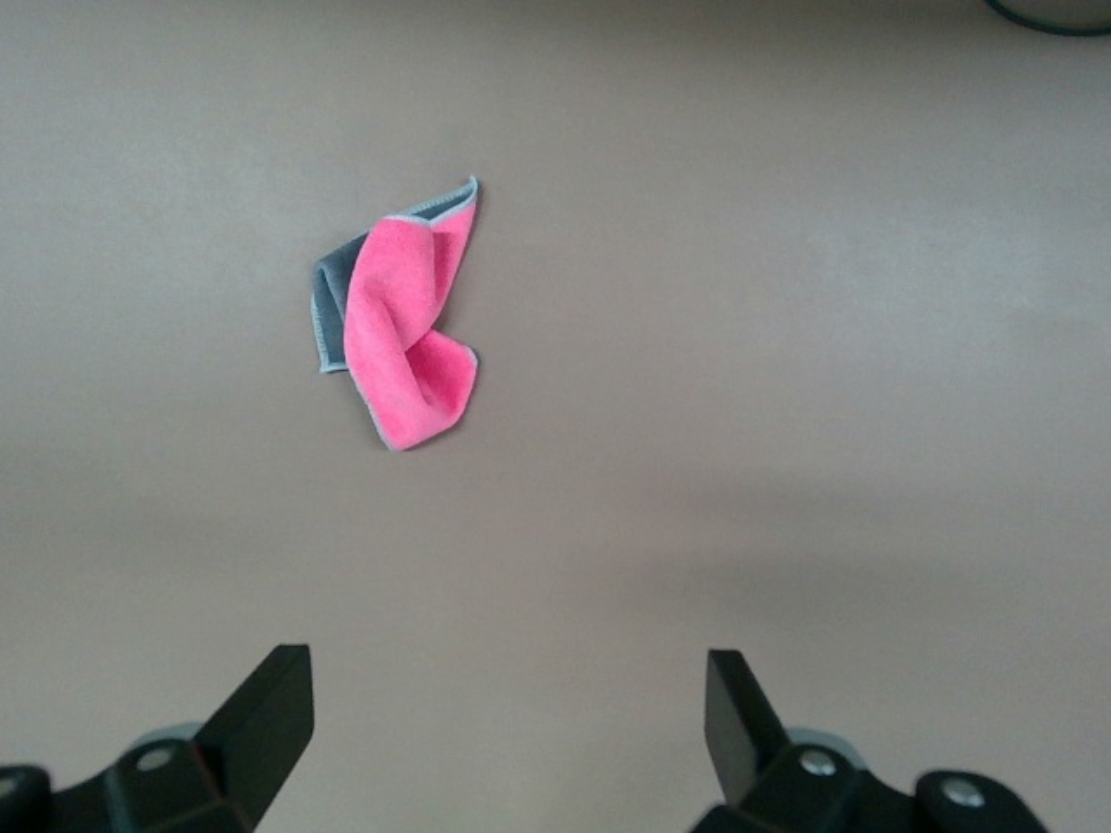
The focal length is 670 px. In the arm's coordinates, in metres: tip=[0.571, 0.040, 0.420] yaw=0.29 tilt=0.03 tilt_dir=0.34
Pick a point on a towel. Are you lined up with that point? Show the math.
Towel: at (384, 285)
Going straight down, the gripper lands at: (529, 432)
Gap right in the picture ~ -0.109 m
Gap up in the picture ~ 0.123 m
Picture right, in the arm's axes = (cos(yaw), sin(yaw)) = (cos(0.29), sin(0.29)) = (0.958, 0.286)
Picture up, in the arm's axes = (-sin(yaw), cos(yaw)) = (-0.286, 0.958)
Move = gap right * picture right + gap up * picture up = -0.109 * (0.958, 0.286) + 0.123 * (-0.286, 0.958) = (-0.140, 0.087) m
Goal = tip + move = (0.571, 0.040) + (-0.140, 0.087) = (0.431, 0.127) m
Length of the move = sqrt((-0.140)**2 + 0.087**2) = 0.165 m
Lined up (within 0.02 m)? 0.165 >= 0.02, so no
